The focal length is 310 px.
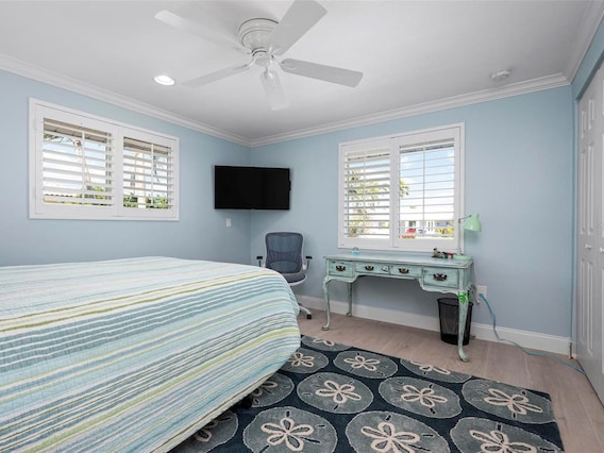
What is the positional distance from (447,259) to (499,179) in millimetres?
896

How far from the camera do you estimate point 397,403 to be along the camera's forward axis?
189 cm

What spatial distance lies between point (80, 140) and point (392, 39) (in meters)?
2.78

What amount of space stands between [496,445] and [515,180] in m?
2.25

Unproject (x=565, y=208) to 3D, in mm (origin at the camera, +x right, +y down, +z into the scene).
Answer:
(2220, -148, 2715)

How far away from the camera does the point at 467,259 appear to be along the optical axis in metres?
2.90

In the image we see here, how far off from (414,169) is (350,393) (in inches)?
92.1

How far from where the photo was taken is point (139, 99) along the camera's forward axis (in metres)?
3.17

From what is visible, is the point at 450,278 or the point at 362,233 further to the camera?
the point at 362,233

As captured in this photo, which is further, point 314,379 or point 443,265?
point 443,265

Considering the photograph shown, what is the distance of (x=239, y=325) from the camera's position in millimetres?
1612

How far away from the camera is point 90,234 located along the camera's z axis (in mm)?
2887

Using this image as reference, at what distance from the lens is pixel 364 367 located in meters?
2.38

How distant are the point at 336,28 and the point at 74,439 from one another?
7.86 ft

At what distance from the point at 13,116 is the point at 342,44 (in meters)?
2.60

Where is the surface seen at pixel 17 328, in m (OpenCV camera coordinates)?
(-0.84, 0.30, 0.90)

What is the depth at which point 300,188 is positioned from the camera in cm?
422

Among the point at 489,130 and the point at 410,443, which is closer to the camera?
the point at 410,443

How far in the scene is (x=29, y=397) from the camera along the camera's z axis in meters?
0.85

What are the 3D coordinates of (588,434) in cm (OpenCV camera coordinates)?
(146, 106, 164)

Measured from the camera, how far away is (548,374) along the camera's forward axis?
2316 millimetres

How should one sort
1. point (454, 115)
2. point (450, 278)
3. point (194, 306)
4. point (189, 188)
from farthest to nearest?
1. point (189, 188)
2. point (454, 115)
3. point (450, 278)
4. point (194, 306)

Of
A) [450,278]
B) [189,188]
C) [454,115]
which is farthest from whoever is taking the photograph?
[189,188]
